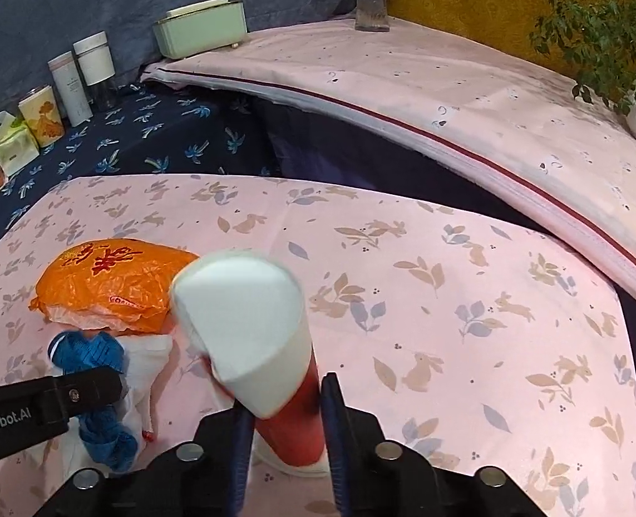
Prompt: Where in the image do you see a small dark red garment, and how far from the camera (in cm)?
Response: There isn't a small dark red garment in this view.

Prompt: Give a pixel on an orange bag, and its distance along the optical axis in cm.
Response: (109, 284), 18 cm

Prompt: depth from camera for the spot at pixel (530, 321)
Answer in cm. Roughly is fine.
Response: Depth: 19 cm.

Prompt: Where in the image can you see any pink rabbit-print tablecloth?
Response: (454, 317)

